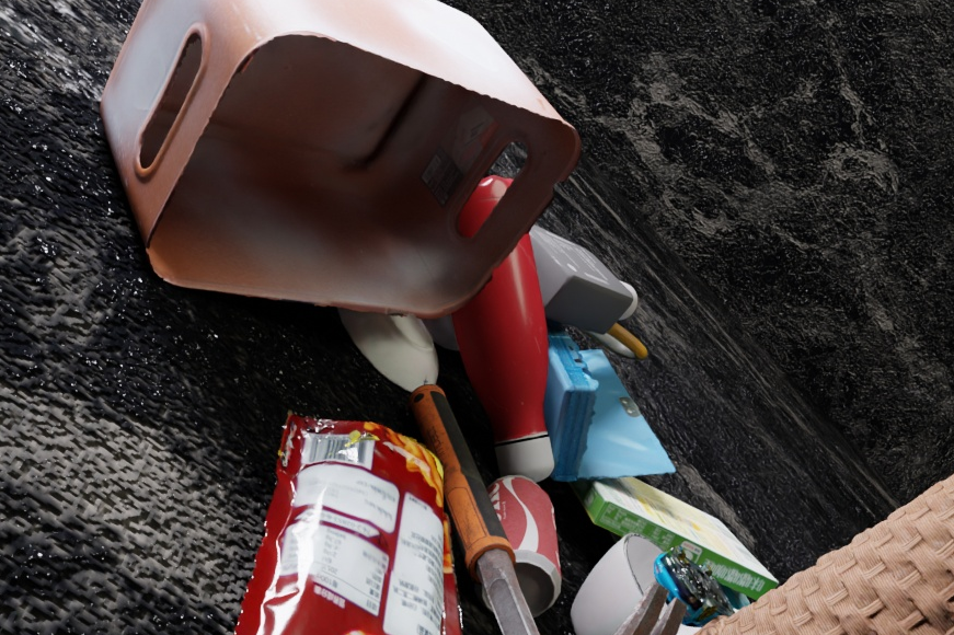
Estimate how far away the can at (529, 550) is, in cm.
65.3
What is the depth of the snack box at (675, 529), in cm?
85.4
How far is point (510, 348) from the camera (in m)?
0.753
